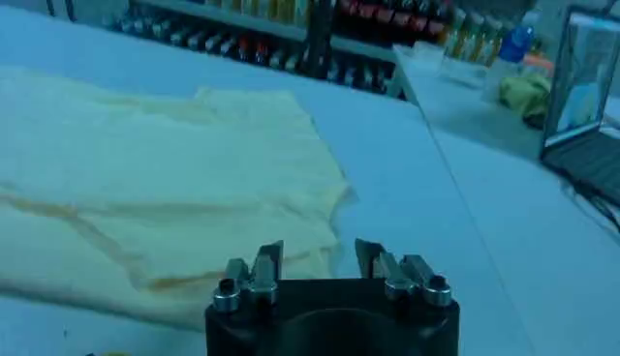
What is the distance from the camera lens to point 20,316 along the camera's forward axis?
230 millimetres

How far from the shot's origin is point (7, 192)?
292 mm

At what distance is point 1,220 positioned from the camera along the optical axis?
274 mm

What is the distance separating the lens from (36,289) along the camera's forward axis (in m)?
0.238
